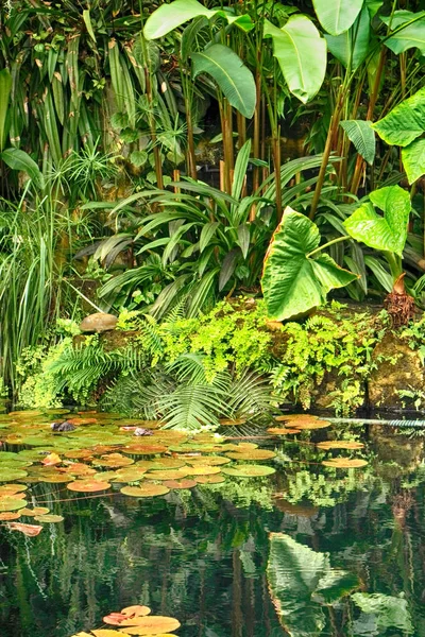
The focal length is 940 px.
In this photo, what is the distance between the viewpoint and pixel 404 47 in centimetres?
508

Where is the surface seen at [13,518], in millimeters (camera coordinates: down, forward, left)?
(650, 3043, 646)

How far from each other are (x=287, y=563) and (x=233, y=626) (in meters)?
0.45

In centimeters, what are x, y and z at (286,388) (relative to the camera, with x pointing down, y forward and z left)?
(36, 484, -38)

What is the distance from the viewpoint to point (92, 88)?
6.54 meters

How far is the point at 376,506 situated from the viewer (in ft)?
10.3

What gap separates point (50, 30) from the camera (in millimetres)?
6496

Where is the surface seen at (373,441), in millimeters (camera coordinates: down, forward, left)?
(547, 4180, -717)

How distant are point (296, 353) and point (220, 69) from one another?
1599mm

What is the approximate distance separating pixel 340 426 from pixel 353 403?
347mm

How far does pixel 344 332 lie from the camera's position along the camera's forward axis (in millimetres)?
4926

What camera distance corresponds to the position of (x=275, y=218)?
17.9ft

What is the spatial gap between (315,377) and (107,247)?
1659 millimetres

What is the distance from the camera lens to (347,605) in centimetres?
230

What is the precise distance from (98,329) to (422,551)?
9.52 feet

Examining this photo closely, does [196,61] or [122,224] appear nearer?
[196,61]

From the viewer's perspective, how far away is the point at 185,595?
93.1 inches

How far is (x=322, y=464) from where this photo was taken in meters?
3.72

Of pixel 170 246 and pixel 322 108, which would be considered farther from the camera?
pixel 322 108

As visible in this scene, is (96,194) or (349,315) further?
(96,194)

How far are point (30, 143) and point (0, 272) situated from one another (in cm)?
153
